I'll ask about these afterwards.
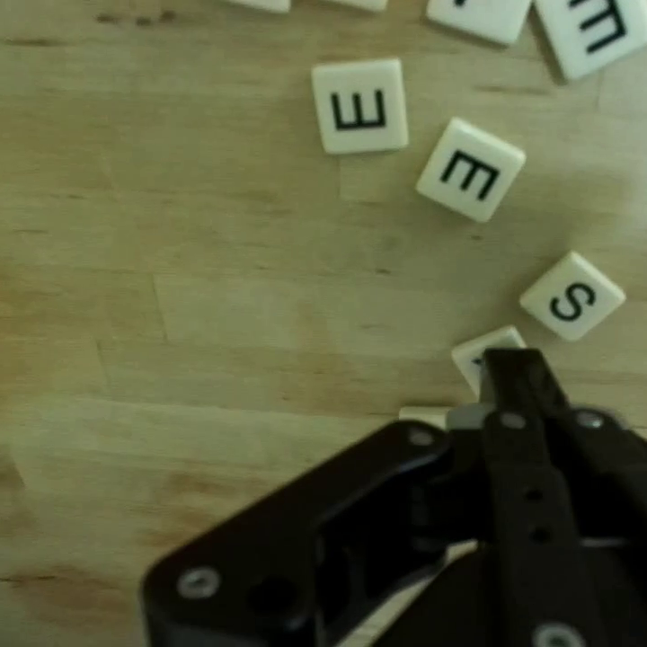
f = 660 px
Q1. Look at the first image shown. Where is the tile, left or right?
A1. Right.

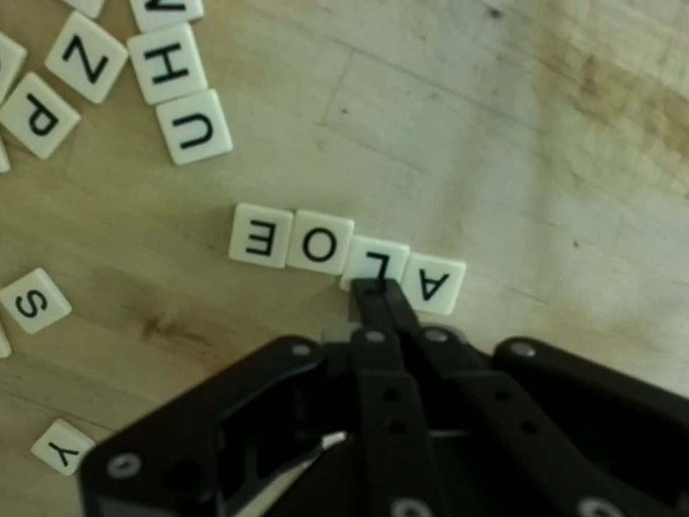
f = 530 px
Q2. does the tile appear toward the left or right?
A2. Left.

